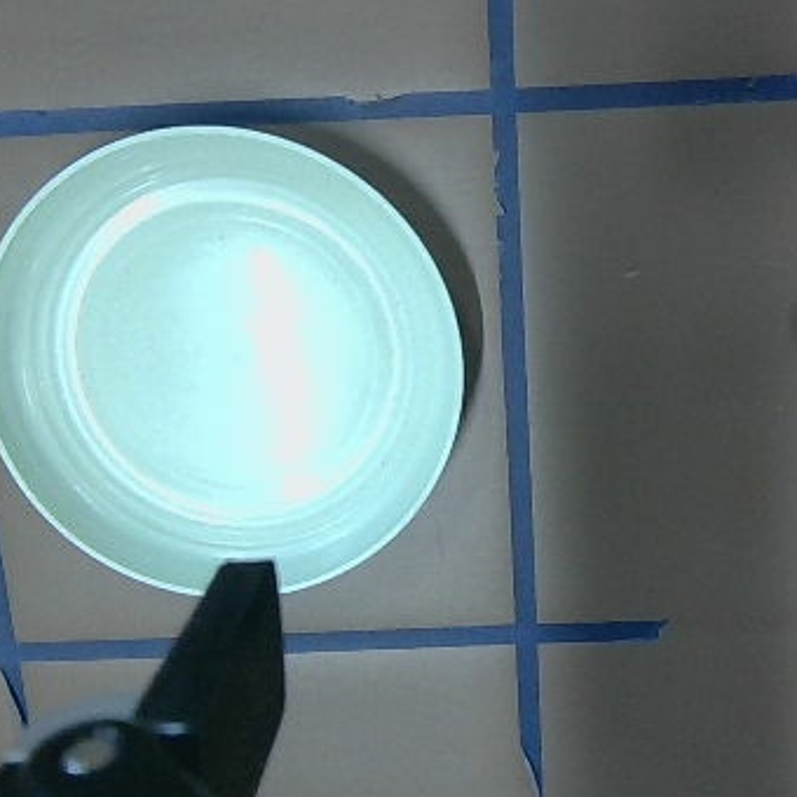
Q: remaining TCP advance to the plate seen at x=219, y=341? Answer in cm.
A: 29.6 centimeters
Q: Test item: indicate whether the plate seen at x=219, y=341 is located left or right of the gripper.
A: Left
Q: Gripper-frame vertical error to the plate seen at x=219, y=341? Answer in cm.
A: 3.0 centimeters down
